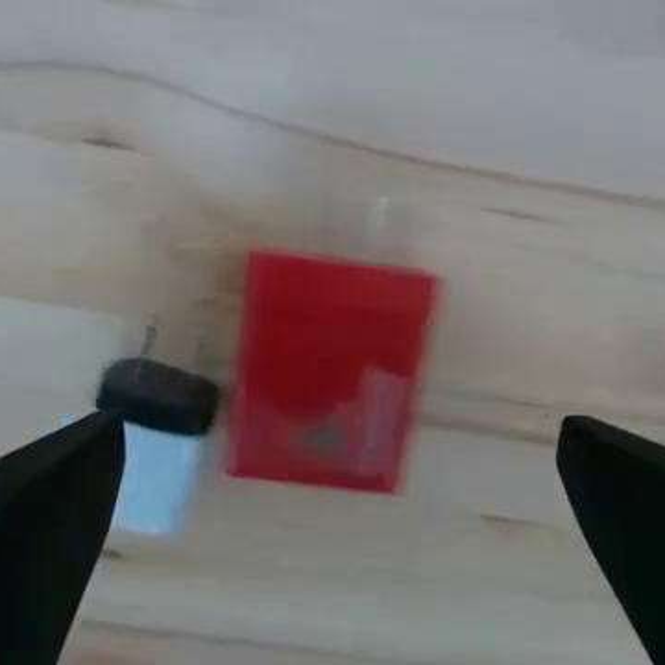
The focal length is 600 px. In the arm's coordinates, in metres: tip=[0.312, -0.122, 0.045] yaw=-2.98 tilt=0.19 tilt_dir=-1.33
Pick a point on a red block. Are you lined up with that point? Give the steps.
Red block: at (329, 372)
Going straight down, the gripper lands at: (335, 390)
Offset right in the image ~ -0.001 m
Offset up in the image ~ 0.004 m
Image right, in the arm's axes = (cos(yaw), sin(yaw)) = (cos(-2.98), sin(-2.98)) = (-0.987, -0.161)
Image up, in the arm's axes = (-sin(yaw), cos(yaw)) = (0.161, -0.987)
Move = offset right * image right + offset up * image up = -0.001 * (-0.987, -0.161) + 0.004 * (0.161, -0.987) = (0.002, -0.004) m
Goal = tip + move = (0.312, -0.122) + (0.002, -0.004) = (0.314, -0.126) m
Length of the move = sqrt(0.002**2 + (-0.004)**2) = 0.004 m
Lined up (within 0.02 m)? 0.004 < 0.02, so yes
